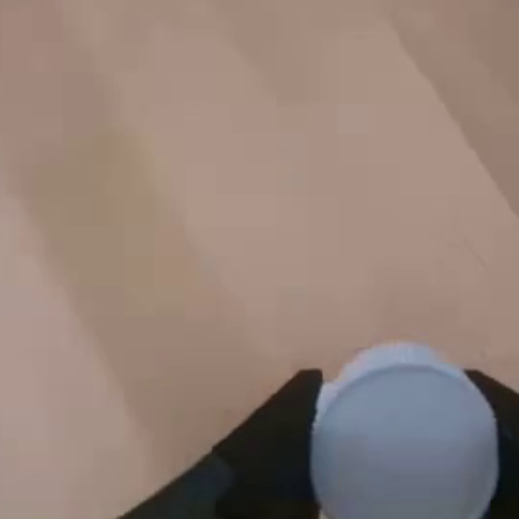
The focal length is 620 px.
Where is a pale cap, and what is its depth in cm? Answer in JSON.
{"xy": [403, 451], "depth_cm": 8.0}
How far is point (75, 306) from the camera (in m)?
0.21
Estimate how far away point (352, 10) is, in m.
0.22
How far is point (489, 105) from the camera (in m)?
0.21
